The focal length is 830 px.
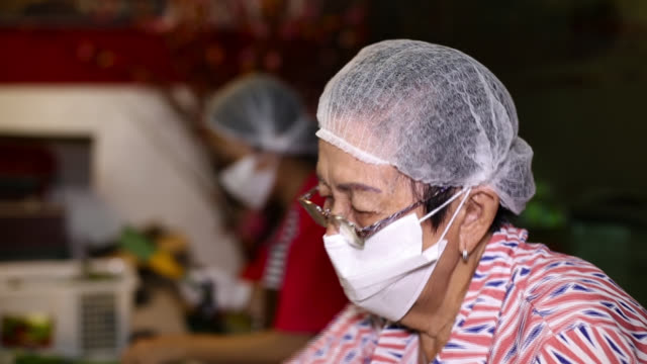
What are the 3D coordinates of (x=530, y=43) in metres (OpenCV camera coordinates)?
(0.60, -0.40, 2.42)

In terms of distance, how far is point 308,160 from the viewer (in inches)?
90.1

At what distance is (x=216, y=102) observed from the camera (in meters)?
2.57

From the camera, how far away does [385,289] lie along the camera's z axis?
43.9 inches

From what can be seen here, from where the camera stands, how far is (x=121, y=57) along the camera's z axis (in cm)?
384

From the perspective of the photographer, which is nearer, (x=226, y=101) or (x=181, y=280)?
(x=226, y=101)

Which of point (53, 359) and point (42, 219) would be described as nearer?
point (53, 359)

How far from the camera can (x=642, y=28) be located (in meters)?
1.99

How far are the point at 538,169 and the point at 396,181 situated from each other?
1378 millimetres

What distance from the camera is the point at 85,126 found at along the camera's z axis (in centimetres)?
397

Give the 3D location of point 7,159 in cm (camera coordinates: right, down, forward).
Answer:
(-137, -10, 360)

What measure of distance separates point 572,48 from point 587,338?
1.54 m

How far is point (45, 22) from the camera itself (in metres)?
3.75

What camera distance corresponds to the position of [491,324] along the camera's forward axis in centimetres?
105

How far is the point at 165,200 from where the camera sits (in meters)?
4.10

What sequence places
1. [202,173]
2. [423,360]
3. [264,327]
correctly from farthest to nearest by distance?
[202,173]
[264,327]
[423,360]

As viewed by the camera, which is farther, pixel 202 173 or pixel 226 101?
pixel 202 173

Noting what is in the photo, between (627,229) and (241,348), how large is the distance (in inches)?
37.3

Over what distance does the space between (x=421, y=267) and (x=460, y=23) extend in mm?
1723

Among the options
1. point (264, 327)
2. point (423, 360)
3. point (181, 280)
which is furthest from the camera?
point (181, 280)

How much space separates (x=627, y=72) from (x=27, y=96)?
2828 mm

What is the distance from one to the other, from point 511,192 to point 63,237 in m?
2.24

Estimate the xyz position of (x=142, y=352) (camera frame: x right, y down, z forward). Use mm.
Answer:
(-410, 385, 1877)
